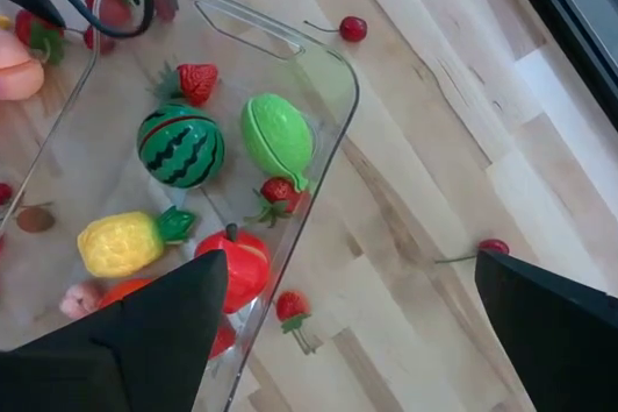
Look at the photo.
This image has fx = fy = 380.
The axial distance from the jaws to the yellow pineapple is 14.0cm.
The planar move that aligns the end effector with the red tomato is 7.3cm to the left and 7.9cm down.
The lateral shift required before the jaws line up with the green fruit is 4.9cm to the left.
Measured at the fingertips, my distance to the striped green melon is 20.2cm.
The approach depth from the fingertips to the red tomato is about 13.3cm.
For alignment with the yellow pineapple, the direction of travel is left.
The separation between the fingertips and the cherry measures 28.1cm.
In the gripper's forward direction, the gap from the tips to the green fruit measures 19.1cm.
